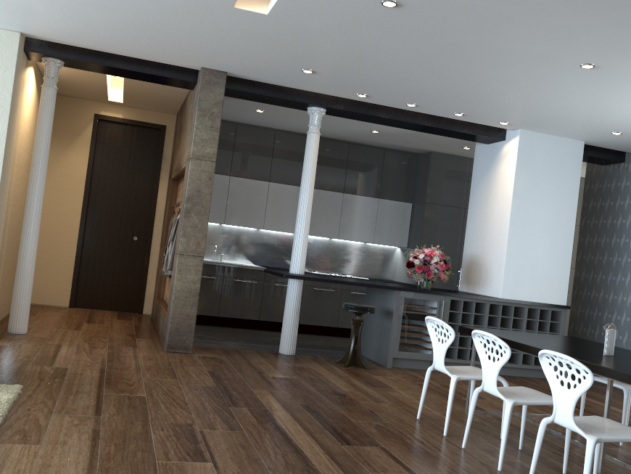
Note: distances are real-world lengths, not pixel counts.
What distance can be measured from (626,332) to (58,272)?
25.1ft

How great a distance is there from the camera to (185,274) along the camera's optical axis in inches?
263

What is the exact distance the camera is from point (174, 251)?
726cm

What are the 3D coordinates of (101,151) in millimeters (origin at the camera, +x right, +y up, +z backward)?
(-3113, 1247, -9271)

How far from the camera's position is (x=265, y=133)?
31.7ft

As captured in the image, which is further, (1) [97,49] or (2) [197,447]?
(1) [97,49]

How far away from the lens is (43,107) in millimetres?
6645

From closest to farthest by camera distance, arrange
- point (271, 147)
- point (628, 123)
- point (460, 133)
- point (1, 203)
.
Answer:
point (1, 203) < point (628, 123) < point (460, 133) < point (271, 147)

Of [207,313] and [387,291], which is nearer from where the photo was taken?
[387,291]

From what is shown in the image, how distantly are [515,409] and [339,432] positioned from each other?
230 cm

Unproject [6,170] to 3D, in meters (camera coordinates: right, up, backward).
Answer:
(-3.12, 0.67, -6.40)

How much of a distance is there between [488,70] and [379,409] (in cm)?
309

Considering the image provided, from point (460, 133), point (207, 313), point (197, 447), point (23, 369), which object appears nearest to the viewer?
point (197, 447)

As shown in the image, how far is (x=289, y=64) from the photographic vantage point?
20.5 ft

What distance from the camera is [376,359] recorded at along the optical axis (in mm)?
7726

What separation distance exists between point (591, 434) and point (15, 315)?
553 centimetres

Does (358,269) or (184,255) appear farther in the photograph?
(358,269)

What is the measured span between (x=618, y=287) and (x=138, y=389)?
6.43 meters

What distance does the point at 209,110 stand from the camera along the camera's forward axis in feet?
22.1

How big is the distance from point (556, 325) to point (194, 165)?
4.92 m

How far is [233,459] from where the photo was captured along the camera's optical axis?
362cm

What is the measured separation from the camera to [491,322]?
8028mm

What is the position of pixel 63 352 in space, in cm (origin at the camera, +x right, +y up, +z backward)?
(-236, -108, -594)
